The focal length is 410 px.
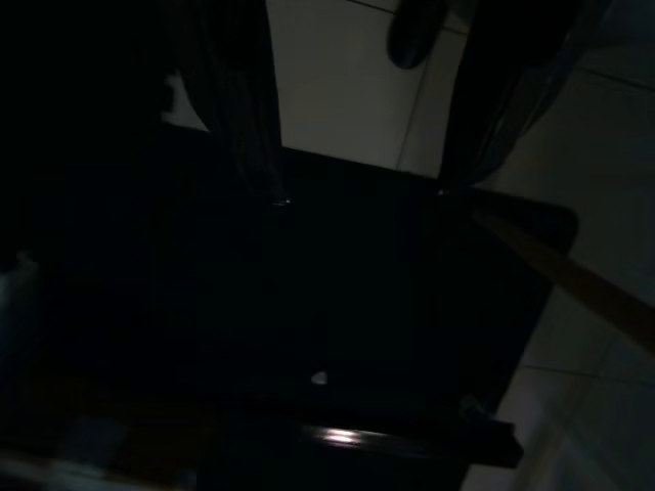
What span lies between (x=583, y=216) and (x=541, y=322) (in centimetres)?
23.7

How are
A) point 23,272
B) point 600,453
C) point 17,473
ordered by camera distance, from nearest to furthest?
point 17,473
point 23,272
point 600,453

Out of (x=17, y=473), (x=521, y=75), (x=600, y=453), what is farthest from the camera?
(x=600, y=453)

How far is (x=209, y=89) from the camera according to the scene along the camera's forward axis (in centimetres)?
7.1

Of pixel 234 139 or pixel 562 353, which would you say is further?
pixel 562 353

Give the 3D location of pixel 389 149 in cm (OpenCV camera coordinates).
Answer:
(11.5, -17.8, 72.0)

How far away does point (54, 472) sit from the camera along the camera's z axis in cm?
56.8

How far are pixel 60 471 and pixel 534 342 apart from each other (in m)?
0.893

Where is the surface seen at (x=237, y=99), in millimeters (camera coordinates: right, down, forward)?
(-16, -27, 73)

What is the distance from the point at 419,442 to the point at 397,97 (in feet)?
2.282

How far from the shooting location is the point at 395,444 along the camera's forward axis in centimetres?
85.3

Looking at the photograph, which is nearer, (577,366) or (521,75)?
(521,75)

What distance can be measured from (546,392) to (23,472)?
997mm

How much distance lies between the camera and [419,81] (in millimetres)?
681

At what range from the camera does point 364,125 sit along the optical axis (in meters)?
0.704

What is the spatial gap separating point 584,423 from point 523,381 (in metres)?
0.228

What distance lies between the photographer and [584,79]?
698mm

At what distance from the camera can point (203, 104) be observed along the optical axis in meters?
0.075

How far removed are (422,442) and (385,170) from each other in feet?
1.896

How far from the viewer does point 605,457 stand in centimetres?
101.4

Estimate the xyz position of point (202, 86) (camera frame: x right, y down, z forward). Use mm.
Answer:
(-22, -29, 71)

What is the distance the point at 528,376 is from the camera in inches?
35.64
